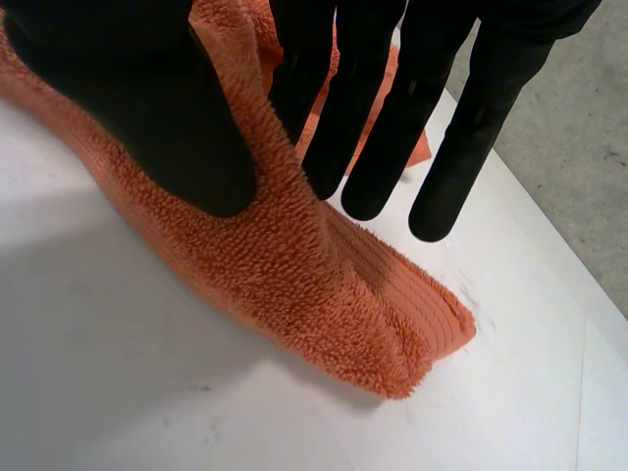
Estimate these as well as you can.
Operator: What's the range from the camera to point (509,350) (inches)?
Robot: 9.9
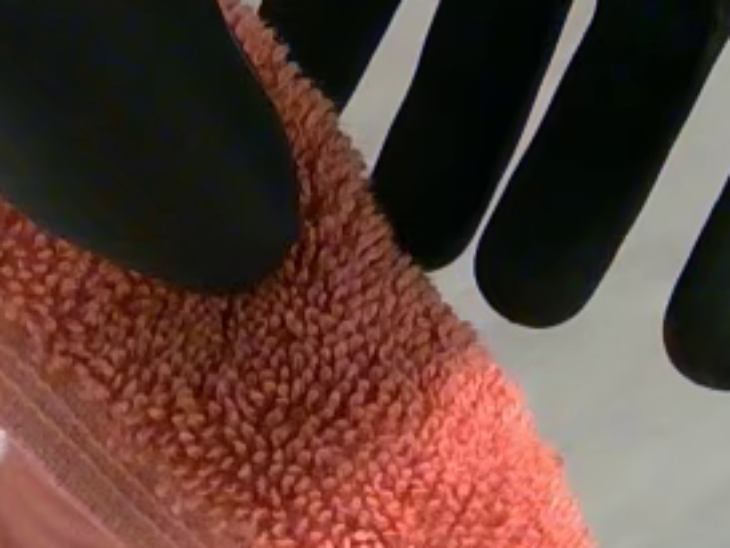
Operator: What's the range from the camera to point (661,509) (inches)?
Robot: 23.7
